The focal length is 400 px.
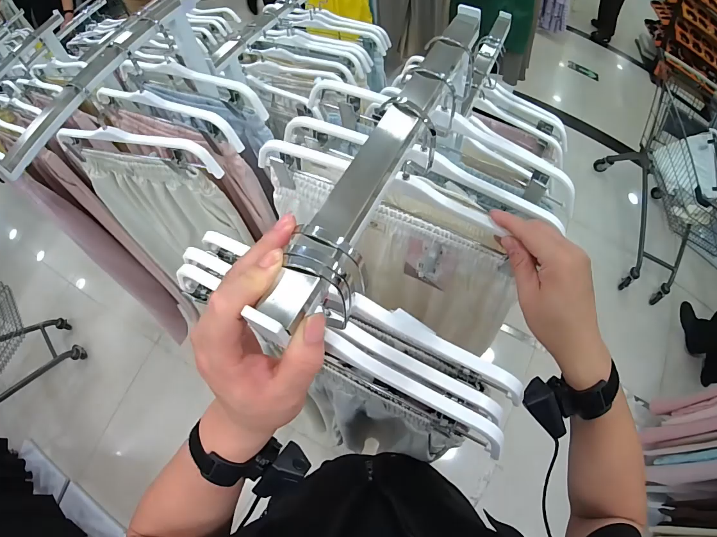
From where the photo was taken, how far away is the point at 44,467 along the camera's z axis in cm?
126.6

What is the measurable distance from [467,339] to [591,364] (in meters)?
0.27

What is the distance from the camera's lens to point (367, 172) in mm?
260

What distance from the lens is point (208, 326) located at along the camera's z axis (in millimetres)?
211

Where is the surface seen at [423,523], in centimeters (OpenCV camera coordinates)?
(6.4, 21.3, 28.2)

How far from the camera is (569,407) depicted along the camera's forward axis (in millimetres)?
332

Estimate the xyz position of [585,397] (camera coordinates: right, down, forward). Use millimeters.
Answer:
(224, 114, 318)

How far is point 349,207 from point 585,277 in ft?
0.76

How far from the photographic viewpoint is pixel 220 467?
27.7 cm

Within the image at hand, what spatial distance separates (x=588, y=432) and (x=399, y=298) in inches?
12.70

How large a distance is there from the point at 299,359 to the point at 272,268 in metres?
0.06

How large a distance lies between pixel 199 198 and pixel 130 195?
0.18 meters

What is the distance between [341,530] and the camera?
0.28 meters

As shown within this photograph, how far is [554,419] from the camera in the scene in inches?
13.36

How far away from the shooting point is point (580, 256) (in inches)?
12.68

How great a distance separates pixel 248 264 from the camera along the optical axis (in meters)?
0.23

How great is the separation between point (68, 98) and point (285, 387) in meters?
0.44

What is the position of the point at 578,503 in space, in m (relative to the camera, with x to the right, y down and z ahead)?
(0.273, 0.257, 0.347)
